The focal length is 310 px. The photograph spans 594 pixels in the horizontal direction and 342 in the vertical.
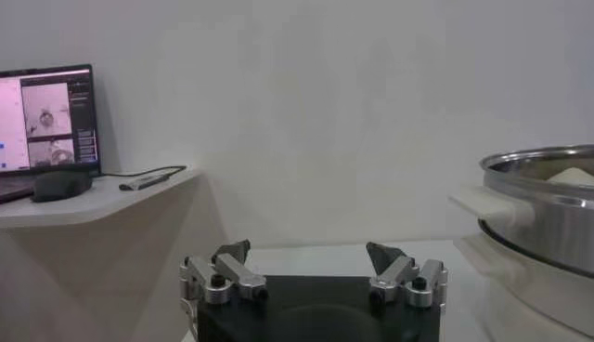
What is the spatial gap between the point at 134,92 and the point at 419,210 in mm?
708

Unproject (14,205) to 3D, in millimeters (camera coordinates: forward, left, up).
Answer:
(461, 433, -51)

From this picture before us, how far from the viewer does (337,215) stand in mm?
700

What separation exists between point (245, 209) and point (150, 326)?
0.426m

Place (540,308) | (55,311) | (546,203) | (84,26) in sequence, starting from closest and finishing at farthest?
(546,203), (540,308), (84,26), (55,311)

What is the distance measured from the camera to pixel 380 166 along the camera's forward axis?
67.4 cm

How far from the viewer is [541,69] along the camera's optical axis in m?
0.612

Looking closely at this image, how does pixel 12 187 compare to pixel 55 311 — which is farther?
pixel 55 311

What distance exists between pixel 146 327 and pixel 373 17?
37.02 inches

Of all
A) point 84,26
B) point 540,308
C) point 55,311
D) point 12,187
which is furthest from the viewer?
point 55,311

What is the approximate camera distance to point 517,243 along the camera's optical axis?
0.304 meters

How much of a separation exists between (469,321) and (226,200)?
527 mm

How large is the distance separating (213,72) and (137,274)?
0.543 m

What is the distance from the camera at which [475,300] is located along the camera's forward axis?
0.456m

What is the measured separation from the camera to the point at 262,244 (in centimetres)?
73.1

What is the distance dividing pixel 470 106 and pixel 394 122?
157 millimetres

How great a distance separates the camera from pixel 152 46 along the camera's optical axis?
68.5 cm

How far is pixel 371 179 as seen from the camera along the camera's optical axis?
2.230ft

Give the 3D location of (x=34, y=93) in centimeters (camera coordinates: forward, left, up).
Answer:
(70.4, 61.4, 18.3)

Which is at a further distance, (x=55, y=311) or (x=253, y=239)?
(x=55, y=311)

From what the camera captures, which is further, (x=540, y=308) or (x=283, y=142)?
(x=283, y=142)

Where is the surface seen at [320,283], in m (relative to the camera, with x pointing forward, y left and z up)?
(0.165, -0.012, -0.060)

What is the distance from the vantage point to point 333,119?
2.195 ft
